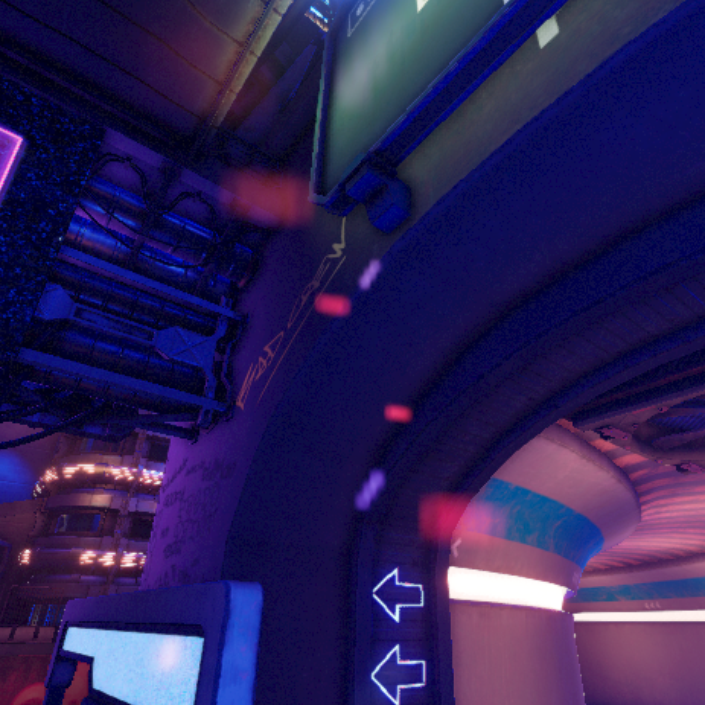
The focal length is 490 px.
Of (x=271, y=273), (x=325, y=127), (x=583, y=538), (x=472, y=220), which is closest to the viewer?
(x=472, y=220)

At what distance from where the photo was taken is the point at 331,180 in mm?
7896

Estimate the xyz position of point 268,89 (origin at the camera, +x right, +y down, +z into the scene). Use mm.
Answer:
(-2646, -8399, 15965)

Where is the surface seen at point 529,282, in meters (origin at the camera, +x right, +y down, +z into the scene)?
(2.81, -1.10, 7.65)

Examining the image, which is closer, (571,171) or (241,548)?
(571,171)

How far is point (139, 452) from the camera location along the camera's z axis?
3013cm

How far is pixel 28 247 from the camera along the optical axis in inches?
325

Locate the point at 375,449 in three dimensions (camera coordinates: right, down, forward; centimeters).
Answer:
(47, 195, 962)

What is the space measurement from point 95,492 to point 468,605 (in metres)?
24.7

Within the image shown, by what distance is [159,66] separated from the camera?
8872 mm

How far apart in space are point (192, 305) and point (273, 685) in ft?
23.7

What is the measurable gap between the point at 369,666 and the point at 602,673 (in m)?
43.5

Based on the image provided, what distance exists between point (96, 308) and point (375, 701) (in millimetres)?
9130

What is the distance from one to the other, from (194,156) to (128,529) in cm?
2549

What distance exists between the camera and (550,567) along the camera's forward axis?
48.8ft

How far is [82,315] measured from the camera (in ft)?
29.8

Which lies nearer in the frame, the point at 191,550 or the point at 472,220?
the point at 472,220

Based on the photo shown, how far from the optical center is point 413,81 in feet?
21.7

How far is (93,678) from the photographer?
15.9 feet

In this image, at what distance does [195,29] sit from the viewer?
8.34m

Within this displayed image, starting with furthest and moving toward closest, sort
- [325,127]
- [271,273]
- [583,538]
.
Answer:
[583,538], [271,273], [325,127]

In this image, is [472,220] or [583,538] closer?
[472,220]

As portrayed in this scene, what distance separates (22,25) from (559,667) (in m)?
20.2
